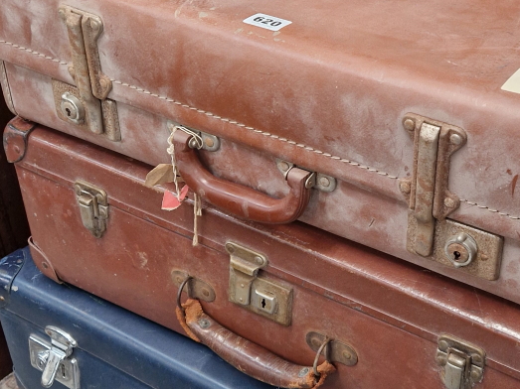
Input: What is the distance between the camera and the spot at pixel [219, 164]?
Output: around 91.6 centimeters
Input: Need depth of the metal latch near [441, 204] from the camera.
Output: around 80.7 centimeters
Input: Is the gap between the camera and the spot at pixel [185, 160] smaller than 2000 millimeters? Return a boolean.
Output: true
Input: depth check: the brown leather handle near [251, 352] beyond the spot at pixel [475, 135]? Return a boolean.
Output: true
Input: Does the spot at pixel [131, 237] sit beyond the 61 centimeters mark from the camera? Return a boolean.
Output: true
